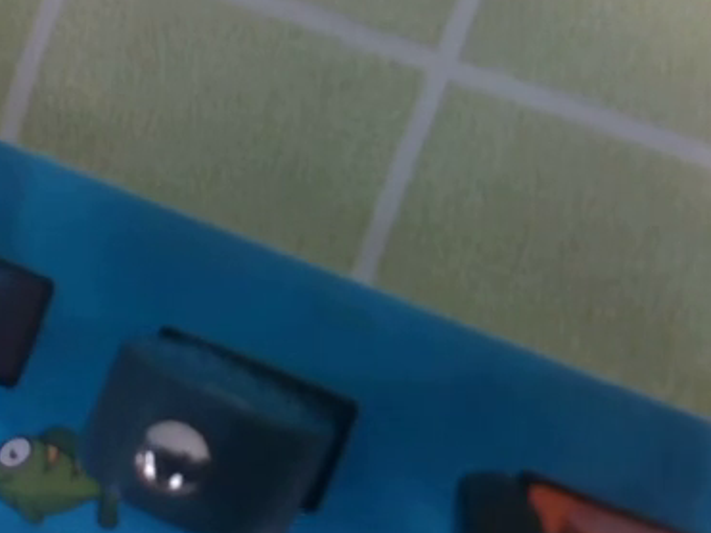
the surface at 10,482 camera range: 14.5 centimetres
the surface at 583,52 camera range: 15.1 centimetres
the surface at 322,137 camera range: 15.3 centimetres
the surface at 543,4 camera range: 15.2 centimetres
